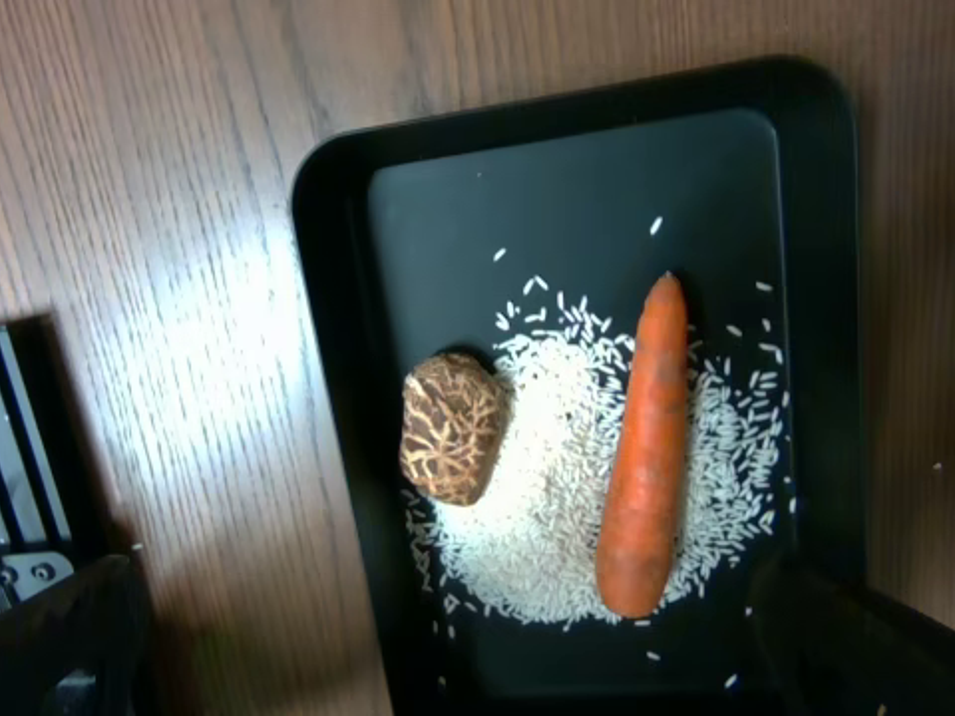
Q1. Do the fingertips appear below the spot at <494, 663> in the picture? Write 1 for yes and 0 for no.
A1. 0

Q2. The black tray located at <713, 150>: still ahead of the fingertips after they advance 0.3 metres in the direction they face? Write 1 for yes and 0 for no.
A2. 0

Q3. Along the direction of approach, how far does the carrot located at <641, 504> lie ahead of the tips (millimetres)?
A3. roughly 130 millimetres

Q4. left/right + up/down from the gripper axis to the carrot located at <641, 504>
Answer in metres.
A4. 0.075 metres to the right / 0.089 metres down

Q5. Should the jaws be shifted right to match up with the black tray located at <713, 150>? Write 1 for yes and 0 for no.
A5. 1

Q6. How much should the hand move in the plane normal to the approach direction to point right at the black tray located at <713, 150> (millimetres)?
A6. 98 millimetres to the right / 37 millimetres up

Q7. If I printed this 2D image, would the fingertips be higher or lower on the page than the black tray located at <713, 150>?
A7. lower

